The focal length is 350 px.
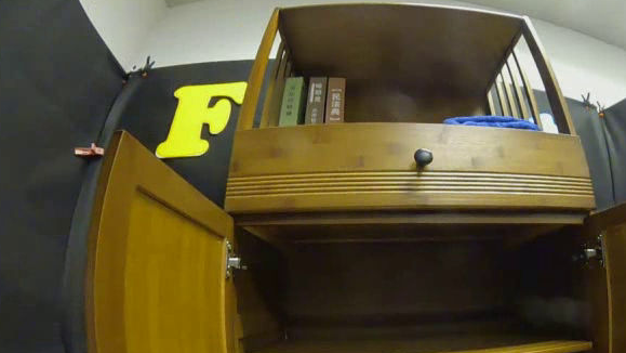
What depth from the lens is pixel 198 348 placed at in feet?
1.071

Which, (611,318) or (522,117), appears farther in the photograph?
(522,117)

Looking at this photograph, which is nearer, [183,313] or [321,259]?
[183,313]

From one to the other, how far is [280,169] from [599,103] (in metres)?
1.527

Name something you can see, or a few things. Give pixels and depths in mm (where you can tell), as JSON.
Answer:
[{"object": "small dark knob", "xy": [424, 157], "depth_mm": 466}, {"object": "blue cloth", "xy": [492, 121]}]

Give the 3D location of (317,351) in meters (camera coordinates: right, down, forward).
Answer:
(-0.005, 0.322, 0.504)

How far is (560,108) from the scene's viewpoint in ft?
1.709

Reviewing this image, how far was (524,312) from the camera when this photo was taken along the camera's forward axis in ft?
2.011

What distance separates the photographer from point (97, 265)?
0.614 ft

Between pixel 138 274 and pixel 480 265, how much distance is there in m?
0.783

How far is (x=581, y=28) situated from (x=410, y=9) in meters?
2.095

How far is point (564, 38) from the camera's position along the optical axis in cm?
171.6

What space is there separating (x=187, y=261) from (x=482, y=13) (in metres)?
0.836

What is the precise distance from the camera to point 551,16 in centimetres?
179.2

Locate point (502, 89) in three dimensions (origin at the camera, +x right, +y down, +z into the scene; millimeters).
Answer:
(509, -308, 855)

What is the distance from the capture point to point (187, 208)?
34.9 centimetres

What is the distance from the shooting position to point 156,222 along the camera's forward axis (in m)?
0.281

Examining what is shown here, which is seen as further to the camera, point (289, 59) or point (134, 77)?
point (134, 77)
